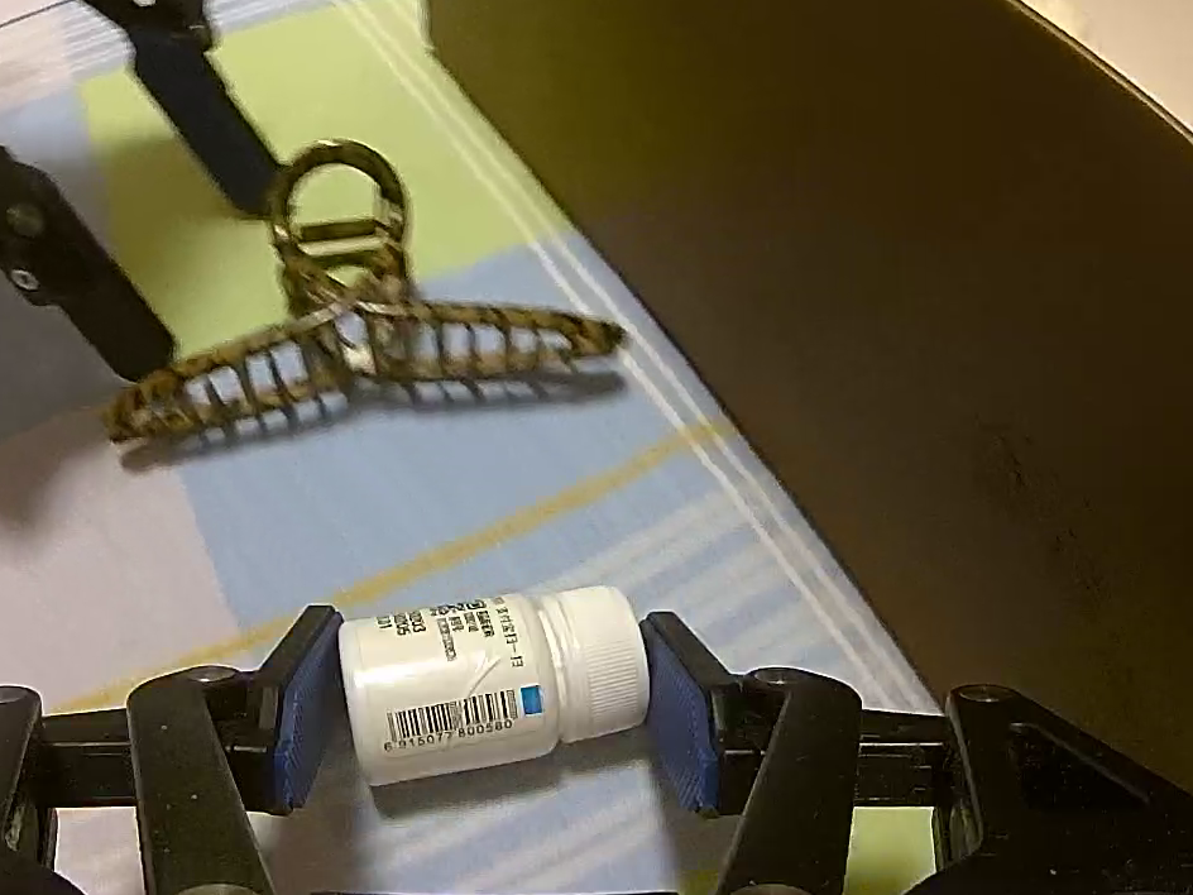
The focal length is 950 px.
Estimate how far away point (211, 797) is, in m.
0.072
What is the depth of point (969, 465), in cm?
12.5
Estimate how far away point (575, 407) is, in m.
0.190
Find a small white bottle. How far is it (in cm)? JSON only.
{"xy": [464, 684], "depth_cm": 12.1}
